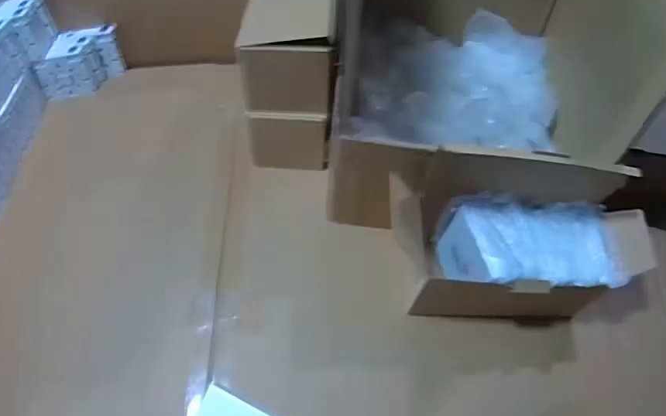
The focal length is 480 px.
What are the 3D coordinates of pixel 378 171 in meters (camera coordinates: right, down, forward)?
(0.047, -0.038, 0.497)

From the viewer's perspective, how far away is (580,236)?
0.459 metres

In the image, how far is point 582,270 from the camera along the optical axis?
44.1cm

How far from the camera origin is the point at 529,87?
2.134 ft

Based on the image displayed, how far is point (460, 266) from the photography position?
1.619 feet

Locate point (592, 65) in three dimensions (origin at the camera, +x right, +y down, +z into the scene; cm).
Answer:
(30.3, -17.3, 48.1)

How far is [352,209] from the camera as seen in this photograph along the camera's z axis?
1.659 feet

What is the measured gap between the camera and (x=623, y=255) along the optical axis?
44.9 centimetres

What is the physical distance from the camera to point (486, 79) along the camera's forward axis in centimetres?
65.4

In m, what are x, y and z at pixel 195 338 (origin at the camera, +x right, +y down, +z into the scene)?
(-0.149, 0.141, 0.491)

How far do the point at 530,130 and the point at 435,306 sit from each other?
0.834 ft

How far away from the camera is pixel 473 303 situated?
50.4cm

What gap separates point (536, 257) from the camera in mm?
443
